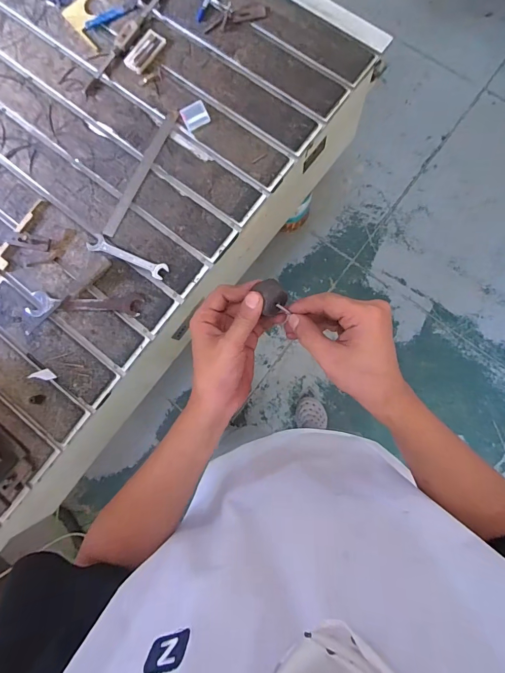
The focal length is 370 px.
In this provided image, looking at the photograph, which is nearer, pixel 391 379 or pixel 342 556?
pixel 342 556

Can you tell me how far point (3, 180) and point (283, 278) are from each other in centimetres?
98.5

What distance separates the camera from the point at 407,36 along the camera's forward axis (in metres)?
1.696

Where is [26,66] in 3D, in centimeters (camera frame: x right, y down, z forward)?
(-55.0, -65.8, 89.5)

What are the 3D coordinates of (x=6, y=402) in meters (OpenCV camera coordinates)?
(-0.532, 0.143, 0.798)

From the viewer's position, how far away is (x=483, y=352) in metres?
1.431

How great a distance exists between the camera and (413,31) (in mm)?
1698

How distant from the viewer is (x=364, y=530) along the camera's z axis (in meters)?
0.310

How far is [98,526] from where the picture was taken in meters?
0.392

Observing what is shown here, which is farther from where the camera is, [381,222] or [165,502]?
[381,222]

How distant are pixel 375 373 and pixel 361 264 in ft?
4.239

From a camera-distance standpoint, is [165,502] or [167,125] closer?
[165,502]

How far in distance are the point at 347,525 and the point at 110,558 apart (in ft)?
0.797

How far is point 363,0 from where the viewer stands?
177.3 centimetres

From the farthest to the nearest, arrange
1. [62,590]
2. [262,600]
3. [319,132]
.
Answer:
[319,132], [62,590], [262,600]

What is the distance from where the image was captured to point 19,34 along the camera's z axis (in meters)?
0.908

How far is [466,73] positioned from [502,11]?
28.5cm

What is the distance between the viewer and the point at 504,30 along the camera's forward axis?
156.5 centimetres

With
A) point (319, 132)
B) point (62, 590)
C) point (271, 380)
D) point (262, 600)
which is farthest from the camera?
point (271, 380)

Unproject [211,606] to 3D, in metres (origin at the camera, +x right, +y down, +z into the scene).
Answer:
(-0.028, 0.185, 0.252)

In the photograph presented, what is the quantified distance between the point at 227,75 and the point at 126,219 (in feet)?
1.305

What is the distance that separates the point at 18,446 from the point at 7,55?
3.072ft

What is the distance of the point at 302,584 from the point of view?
0.265 metres
